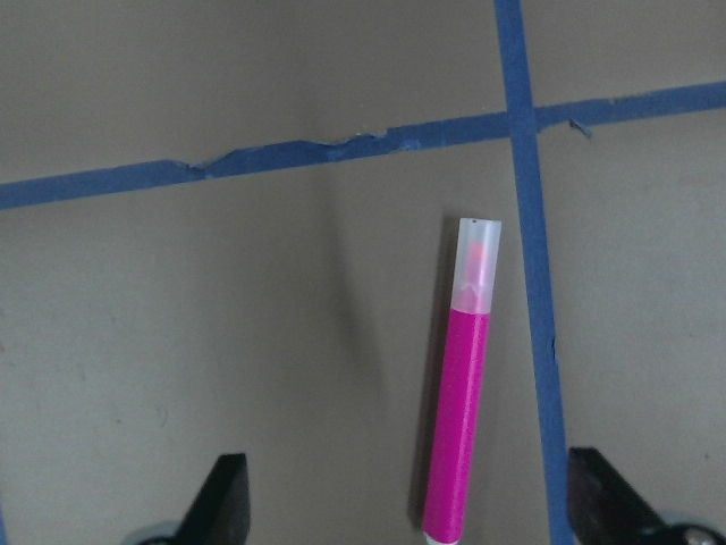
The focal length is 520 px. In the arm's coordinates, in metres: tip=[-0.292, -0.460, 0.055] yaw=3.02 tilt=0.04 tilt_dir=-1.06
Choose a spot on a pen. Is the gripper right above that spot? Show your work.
Pen: at (478, 246)
Spot straight below the gripper: (398, 405)
Error right in the image: about 0.030 m
Error up in the image: about 0.066 m
Image right, in the arm's axes = (cos(yaw), sin(yaw)) = (cos(3.02), sin(3.02)) = (-0.993, 0.121)
Image up, in the arm's axes = (-sin(yaw), cos(yaw)) = (-0.121, -0.993)
Move = error right * image right + error up * image up = 0.030 * (-0.993, 0.121) + 0.066 * (-0.121, -0.993) = (-0.038, -0.062) m
Goal = tip + move = (-0.292, -0.460) + (-0.038, -0.062) = (-0.330, -0.522) m
Distance to move = sqrt((-0.038)^2 + (-0.062)^2) = 0.073 m
Lined up (within 0.02 m)? 0.073 >= 0.02, so no
